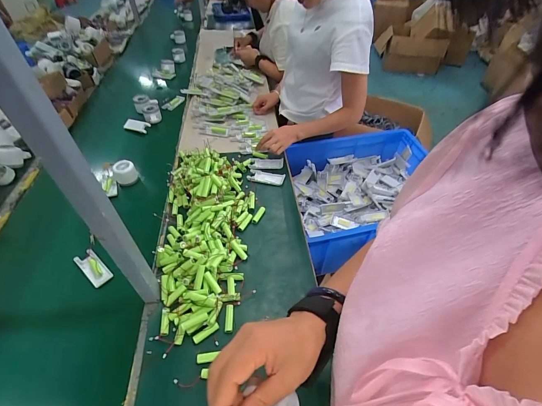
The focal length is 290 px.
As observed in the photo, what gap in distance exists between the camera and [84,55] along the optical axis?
4.837 feet

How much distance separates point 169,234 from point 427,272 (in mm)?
596

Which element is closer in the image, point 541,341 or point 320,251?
point 541,341

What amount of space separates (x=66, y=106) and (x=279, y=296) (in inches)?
44.42

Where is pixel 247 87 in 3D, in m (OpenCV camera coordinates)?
(-0.092, -0.463, 1.156)

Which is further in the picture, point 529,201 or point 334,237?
point 334,237

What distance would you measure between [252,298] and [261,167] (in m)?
0.41

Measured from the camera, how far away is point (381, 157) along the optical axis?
1069mm

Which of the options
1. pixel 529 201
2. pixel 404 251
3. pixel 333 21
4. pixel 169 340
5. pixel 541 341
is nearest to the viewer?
pixel 541 341

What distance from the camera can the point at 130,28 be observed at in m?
2.24

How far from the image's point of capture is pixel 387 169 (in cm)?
106.0

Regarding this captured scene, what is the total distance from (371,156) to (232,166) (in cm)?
54.3

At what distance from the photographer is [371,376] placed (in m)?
0.23

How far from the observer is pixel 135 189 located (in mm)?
885

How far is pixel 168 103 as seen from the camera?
117.2cm

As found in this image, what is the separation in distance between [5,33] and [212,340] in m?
0.51

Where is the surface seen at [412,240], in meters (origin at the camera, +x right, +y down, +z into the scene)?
(0.120, 0.032, 0.243)

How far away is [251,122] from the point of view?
1.01 metres

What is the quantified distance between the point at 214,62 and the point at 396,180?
3.479ft

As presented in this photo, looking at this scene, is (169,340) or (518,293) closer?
(518,293)

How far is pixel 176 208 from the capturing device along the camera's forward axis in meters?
0.75

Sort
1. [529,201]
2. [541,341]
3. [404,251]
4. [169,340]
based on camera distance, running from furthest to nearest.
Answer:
[169,340] > [404,251] > [529,201] > [541,341]

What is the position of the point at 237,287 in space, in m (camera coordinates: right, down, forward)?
(-0.069, 0.175, 0.599)
